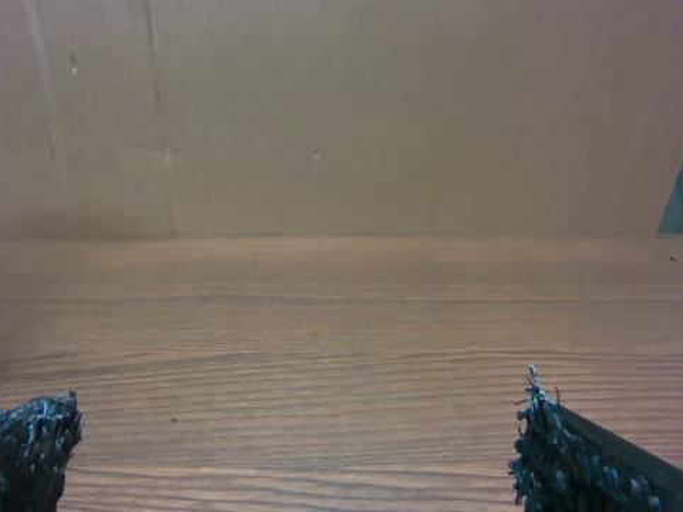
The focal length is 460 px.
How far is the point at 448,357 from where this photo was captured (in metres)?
0.41

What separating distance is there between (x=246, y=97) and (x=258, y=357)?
1.074ft

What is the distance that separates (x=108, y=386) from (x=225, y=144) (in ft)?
1.10

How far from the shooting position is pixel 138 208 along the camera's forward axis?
60.6 cm

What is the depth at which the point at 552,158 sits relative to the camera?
0.62 m

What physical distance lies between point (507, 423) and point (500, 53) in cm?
42.4

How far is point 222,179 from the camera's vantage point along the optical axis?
0.60m

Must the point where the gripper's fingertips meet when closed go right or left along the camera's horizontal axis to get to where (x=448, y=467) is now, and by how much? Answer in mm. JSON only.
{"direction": "right", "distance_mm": 77}

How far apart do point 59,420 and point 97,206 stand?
0.59 m

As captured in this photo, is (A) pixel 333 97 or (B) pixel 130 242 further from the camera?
(B) pixel 130 242

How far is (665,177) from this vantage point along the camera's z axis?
0.64 meters

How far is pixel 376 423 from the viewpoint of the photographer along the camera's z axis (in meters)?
0.34

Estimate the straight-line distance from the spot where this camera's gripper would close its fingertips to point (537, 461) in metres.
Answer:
0.05

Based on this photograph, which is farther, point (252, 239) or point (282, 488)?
point (252, 239)

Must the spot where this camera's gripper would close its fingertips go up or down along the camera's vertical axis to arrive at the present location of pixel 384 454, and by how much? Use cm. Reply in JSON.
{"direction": "down", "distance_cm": 9.8}

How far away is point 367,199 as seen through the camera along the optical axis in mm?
625

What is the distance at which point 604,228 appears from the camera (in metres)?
0.67

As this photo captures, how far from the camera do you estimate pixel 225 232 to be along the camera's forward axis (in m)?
0.63

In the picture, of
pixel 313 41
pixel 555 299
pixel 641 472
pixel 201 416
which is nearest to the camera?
pixel 641 472

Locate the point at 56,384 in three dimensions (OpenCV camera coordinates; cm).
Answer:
(-23.3, 10.5, 35.7)

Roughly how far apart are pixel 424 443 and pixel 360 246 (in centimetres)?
32.4

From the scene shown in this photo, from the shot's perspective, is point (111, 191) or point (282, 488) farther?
point (111, 191)

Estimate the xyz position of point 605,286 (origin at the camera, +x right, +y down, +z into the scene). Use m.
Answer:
(0.287, 0.033, 0.528)

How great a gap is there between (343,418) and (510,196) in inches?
16.58

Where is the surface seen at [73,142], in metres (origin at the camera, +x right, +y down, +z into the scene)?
(-0.345, -0.145, 0.562)

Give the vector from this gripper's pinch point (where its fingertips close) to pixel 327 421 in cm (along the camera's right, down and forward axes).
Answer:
(-0.2, 8.6, 24.2)

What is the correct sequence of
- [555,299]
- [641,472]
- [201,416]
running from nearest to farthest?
[641,472] → [201,416] → [555,299]
